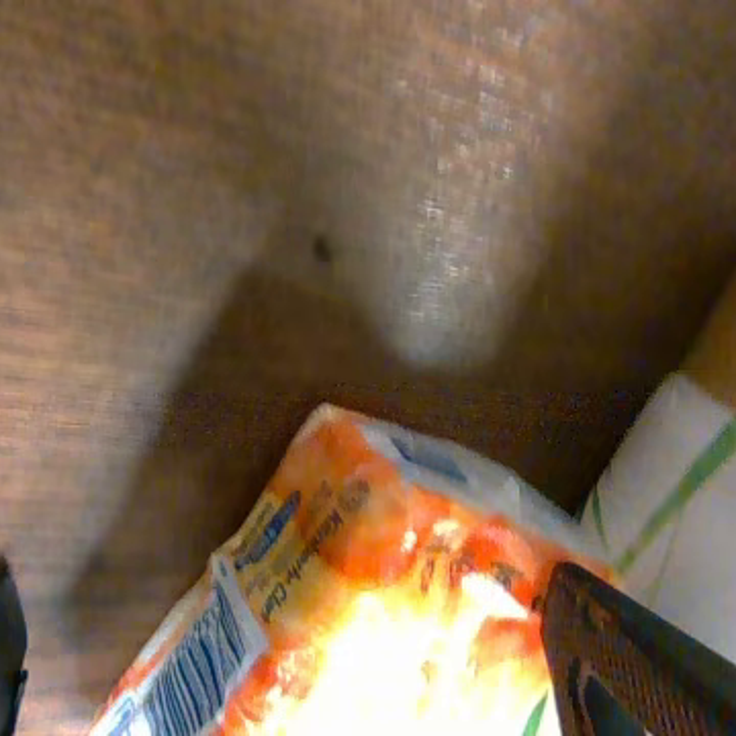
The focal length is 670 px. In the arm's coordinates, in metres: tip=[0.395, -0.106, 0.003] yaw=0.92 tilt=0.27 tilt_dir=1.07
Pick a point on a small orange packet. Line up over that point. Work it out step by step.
Small orange packet: at (352, 624)
Going straight down, the gripper lands at: (281, 604)
Error right in the image: about 0.005 m
Error up in the image: about 0.010 m, after correcting for the viewing angle (in raw pixels, the point is below the landing spot)
Image right, in the arm's axes = (cos(yaw), sin(yaw)) = (cos(0.92), sin(0.92)) = (0.606, 0.796)
Image up, in the arm's axes = (-sin(yaw), cos(yaw)) = (-0.796, 0.606)
Move = error right * image right + error up * image up = 0.005 * (0.606, 0.796) + 0.010 * (-0.796, 0.606) = (-0.005, 0.010) m
Goal = tip + move = (0.395, -0.106) + (-0.005, 0.010) = (0.390, -0.096) m
Distance to move = sqrt((-0.005)^2 + 0.010^2) = 0.011 m
Lined up before moving (within 0.02 m)? 0.011 < 0.02, so yes
